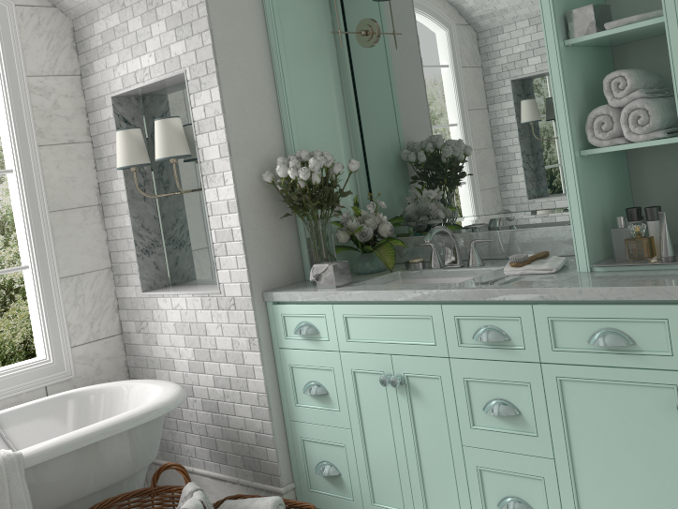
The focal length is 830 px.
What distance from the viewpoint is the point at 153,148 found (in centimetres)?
461

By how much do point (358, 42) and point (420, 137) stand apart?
62cm

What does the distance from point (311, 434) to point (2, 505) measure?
1.38 m

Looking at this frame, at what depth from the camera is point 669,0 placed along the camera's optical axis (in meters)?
2.73

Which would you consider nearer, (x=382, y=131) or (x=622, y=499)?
(x=622, y=499)

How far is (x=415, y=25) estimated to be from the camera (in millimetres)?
3987

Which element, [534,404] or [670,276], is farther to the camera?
[534,404]

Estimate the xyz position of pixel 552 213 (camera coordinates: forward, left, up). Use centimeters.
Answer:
(365, -93, 18)

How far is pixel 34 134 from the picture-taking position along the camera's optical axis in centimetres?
445

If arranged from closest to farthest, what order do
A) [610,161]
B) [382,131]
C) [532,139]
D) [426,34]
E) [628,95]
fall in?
[628,95]
[610,161]
[532,139]
[426,34]
[382,131]

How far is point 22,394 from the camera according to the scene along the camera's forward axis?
4.38 m

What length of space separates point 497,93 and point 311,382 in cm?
158

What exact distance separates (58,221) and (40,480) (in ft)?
5.40

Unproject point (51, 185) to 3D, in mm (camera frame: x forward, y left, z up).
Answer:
(4519, 1575, 380)

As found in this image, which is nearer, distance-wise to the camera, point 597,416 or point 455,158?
point 597,416

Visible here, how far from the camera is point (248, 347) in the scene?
4018 mm

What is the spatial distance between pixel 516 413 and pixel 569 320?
1.45 feet

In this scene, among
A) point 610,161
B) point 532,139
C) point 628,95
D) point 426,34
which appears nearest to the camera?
point 628,95

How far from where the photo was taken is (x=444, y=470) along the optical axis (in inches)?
134

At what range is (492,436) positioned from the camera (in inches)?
126

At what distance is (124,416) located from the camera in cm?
359

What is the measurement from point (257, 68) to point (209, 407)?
5.72 ft

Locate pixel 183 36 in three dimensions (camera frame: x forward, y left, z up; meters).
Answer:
(3.97, 0.76, 1.06)
